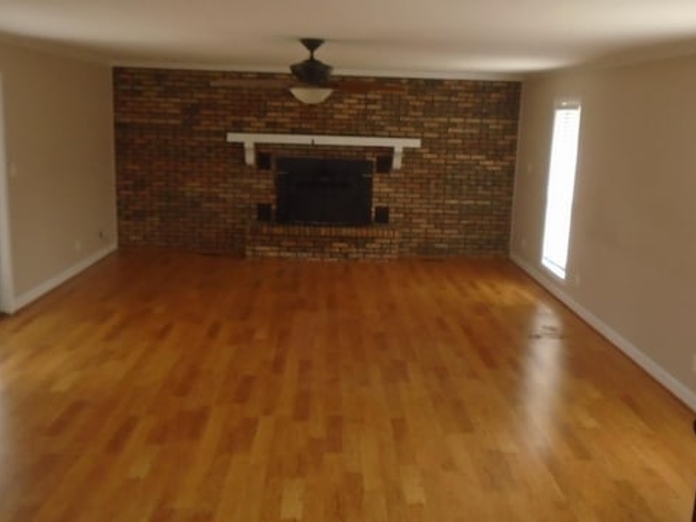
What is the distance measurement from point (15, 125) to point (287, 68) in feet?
10.9

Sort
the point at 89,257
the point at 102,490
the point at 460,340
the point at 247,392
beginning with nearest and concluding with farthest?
the point at 102,490, the point at 247,392, the point at 460,340, the point at 89,257

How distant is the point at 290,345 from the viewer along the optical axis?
18.6ft

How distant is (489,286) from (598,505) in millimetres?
4477

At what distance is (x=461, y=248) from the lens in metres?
9.33

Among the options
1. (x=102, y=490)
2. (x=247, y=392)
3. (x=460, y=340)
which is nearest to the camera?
(x=102, y=490)

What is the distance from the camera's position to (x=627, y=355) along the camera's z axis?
555 cm

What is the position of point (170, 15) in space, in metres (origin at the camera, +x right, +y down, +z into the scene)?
(-0.96, -1.33, 3.99)

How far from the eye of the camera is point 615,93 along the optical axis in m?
5.98

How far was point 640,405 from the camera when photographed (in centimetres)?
462

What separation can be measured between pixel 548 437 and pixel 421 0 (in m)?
2.50

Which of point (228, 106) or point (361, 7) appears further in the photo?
point (228, 106)

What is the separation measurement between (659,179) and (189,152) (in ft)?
18.7

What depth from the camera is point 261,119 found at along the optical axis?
8.91 metres

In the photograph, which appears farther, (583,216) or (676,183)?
(583,216)

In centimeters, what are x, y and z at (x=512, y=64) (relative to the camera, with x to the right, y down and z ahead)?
(160, -192, 709)

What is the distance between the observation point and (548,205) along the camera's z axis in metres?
7.81

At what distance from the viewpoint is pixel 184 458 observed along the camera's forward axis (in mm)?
3789

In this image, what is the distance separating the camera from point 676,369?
189 inches

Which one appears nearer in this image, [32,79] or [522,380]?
[522,380]

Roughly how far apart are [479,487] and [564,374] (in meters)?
1.85

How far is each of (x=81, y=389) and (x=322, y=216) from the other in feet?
15.6

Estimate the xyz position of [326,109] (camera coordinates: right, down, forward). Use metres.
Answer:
(-0.26, -1.85, 8.91)
